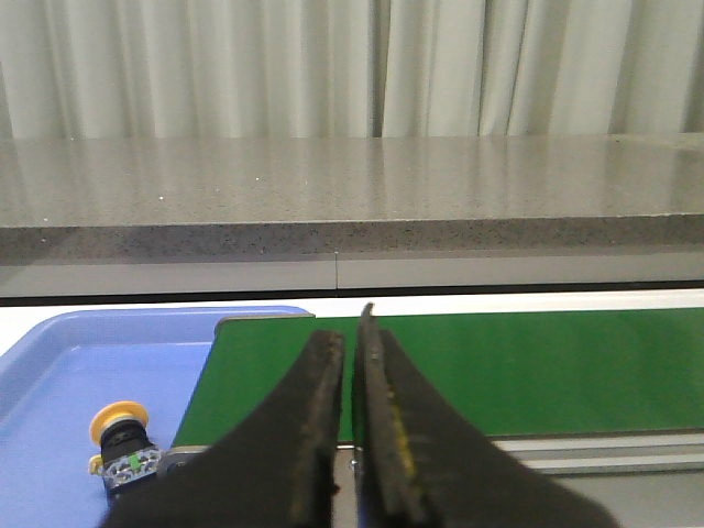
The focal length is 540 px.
The distance from the camera to the spot at 487,211 is 0.634 meters.
The spot at 427,215 is at a depth of 0.620 meters.
The distance from the camera to the spot at 556,248 is 0.623 meters.
The distance from the camera to the spot at 249,323 comes out to 0.429 meters.
The photo places the spot at 326,347 at a depth of 0.108 meters.
